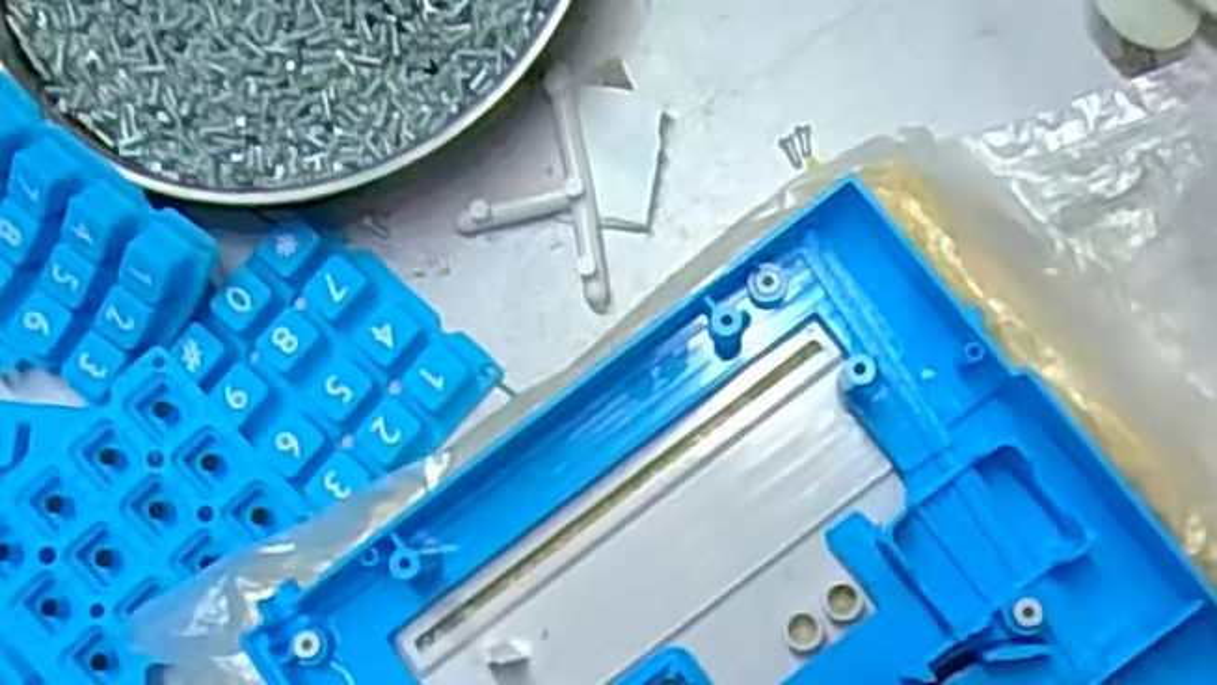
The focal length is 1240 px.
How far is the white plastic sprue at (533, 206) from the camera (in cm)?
26.1
